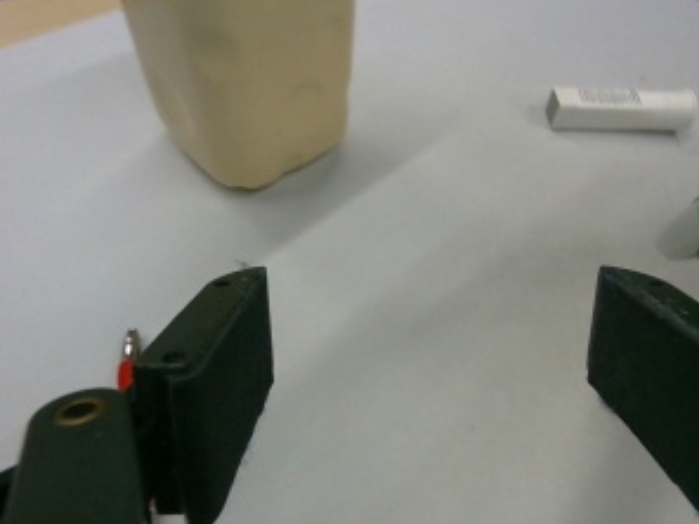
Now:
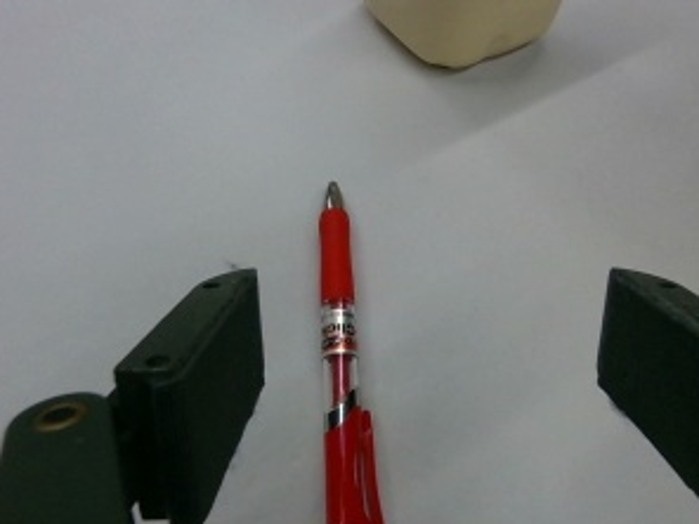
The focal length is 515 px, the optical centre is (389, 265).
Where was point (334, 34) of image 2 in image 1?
[140, 162]
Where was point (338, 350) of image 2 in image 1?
hidden
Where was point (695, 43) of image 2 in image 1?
[480, 131]
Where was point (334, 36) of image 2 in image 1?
[140, 165]
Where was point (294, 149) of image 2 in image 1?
[96, 295]
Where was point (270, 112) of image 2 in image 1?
[72, 256]
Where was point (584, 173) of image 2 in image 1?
[378, 277]
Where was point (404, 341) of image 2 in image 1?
hidden
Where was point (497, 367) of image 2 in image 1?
[292, 490]
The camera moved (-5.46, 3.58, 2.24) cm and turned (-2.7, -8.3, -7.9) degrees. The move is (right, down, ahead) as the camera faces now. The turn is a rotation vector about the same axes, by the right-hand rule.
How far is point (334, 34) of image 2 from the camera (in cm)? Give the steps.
Same point in image 1: (140, 162)
Lens distortion: small
With the camera's turn undone = (140, 162) rotated by (2.7, 8.3, 7.9) degrees = (241, 116)
Shift in x = 241 - 334 = -93 px
Pixels from centre = 241 - 389 = -148 px
Depth = (focal length * move right - pixels from centre * move ahead) / shift = (515 * (-5.46) - (-148) * 2.24) / (-93) = (-2811.9 - (-331.52)) / (-93) = -2480.38 / (-93) = 26.7 cm
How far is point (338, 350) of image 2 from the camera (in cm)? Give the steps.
Same point in image 1: hidden, so can't triangulate
Estimated depth ≈ 16.4 cm
